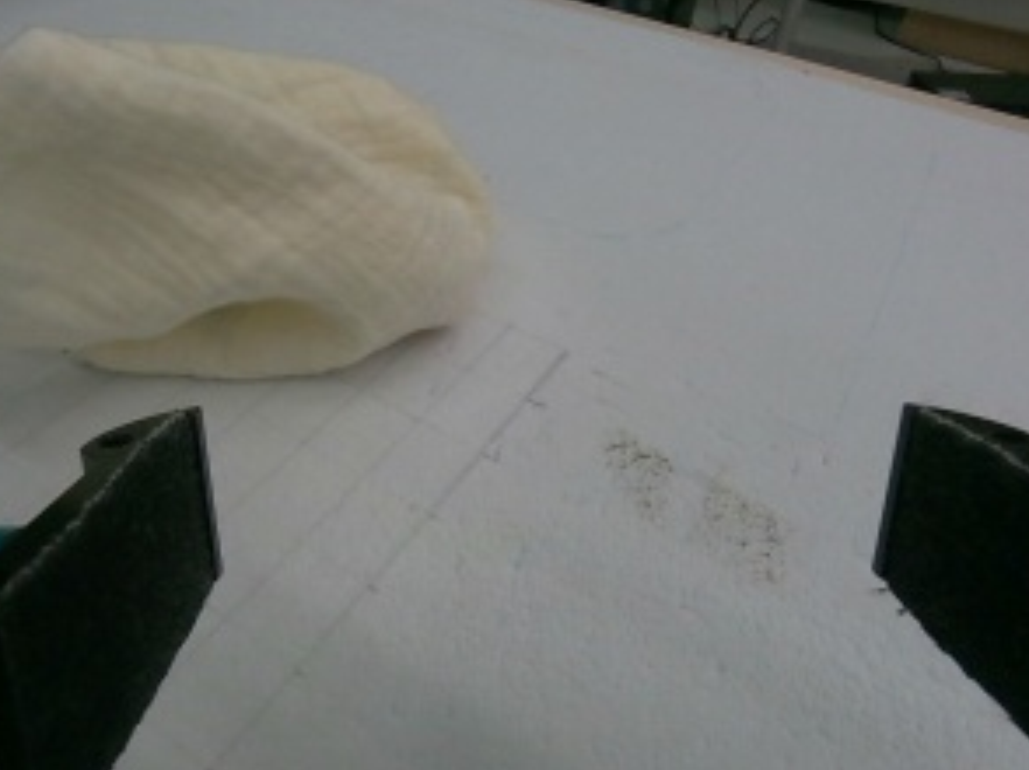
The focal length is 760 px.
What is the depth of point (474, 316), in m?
0.24
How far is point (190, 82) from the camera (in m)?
0.16
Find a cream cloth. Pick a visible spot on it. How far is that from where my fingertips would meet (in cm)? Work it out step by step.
Where the fingertips would meet: pixel (525, 456), depth ≈ 11.2 cm
Cream cloth: pixel (190, 211), depth ≈ 17.0 cm
Ahead = object depth − fingertip depth = 17.0 − 11.2 = 5.8 cm
Right of the fingertips ≈ -7.0 cm
Down from the fingertips ≈ -5.1 cm
Distance = √(ahead² + right² + down²) = √(5.8² + (-7.0)² + (-5.1)²) = 10.4 cm
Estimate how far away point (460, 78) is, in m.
0.36
